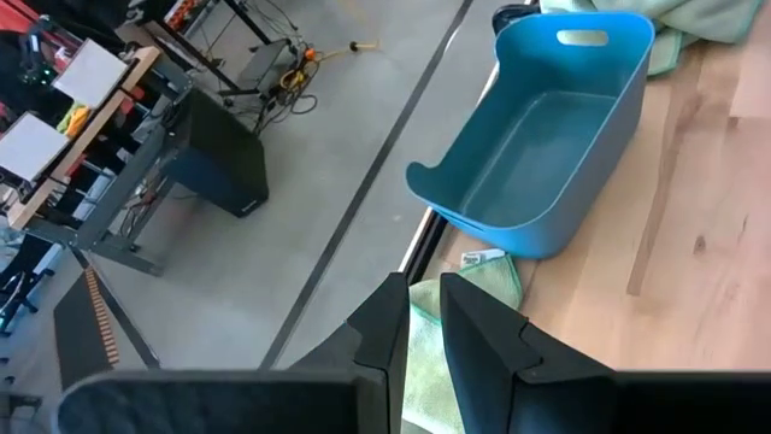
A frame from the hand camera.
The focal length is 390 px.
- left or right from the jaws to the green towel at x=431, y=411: right
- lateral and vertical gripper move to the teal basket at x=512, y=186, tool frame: 15 cm right, 8 cm down
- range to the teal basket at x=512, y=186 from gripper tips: 43 cm
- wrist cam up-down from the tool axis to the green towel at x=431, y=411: 26 cm down
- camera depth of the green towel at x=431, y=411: 39 cm
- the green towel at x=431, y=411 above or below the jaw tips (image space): below
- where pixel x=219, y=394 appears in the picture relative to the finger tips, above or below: below
